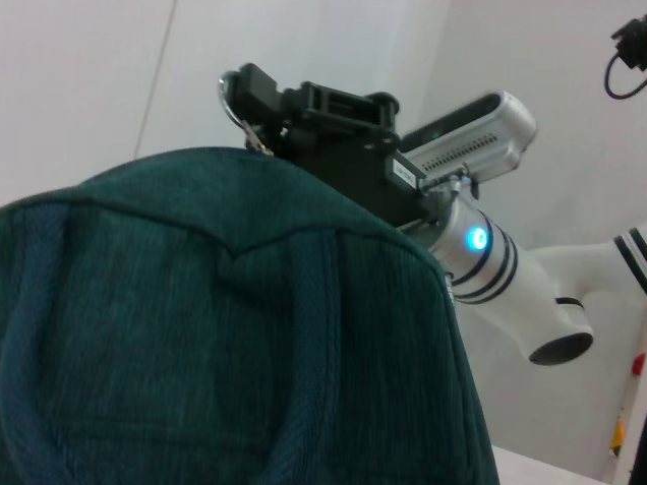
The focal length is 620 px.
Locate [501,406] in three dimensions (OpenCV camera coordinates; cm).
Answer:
(39.6, 36.6, 139.5)

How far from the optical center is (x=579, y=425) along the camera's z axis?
1.379m

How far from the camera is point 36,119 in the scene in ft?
1.642

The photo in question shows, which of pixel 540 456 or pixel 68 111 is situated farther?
pixel 540 456

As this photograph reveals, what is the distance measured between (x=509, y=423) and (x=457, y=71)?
32.18 inches

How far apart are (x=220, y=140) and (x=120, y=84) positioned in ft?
0.629

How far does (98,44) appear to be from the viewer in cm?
53.5

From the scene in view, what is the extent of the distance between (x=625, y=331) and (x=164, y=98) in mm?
1179

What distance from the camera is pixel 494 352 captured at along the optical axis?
1.416 meters

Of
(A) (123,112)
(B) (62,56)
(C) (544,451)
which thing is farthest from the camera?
(C) (544,451)

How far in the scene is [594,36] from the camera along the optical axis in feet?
4.645

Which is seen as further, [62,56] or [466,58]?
[466,58]

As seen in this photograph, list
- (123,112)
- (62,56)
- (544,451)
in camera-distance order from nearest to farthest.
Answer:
(62,56), (123,112), (544,451)

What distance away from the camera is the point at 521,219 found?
4.700ft

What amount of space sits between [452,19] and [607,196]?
21.48 inches

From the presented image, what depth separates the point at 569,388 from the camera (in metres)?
1.393

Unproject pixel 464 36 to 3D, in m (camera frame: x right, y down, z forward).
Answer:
(0.332, -0.488, 1.480)

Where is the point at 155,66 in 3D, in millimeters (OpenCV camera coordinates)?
(-164, -172, 607)

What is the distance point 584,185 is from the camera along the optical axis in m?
1.410

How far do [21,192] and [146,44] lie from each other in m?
0.185

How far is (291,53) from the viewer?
0.847m

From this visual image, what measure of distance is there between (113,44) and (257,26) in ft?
0.802

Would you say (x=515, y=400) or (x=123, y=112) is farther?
(x=515, y=400)
